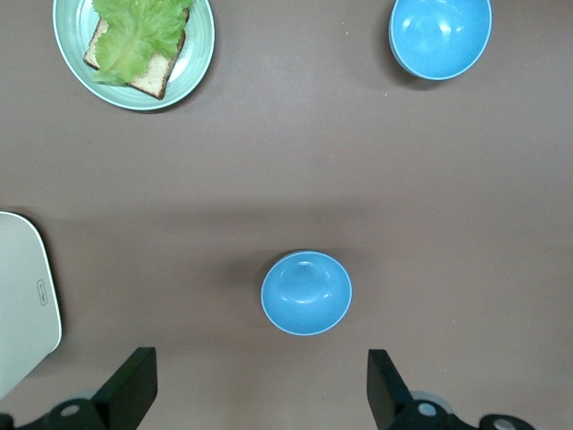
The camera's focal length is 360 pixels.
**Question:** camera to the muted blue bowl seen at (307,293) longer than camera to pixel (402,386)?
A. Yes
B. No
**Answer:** A. Yes

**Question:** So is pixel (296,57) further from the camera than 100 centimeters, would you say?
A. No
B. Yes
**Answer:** A. No

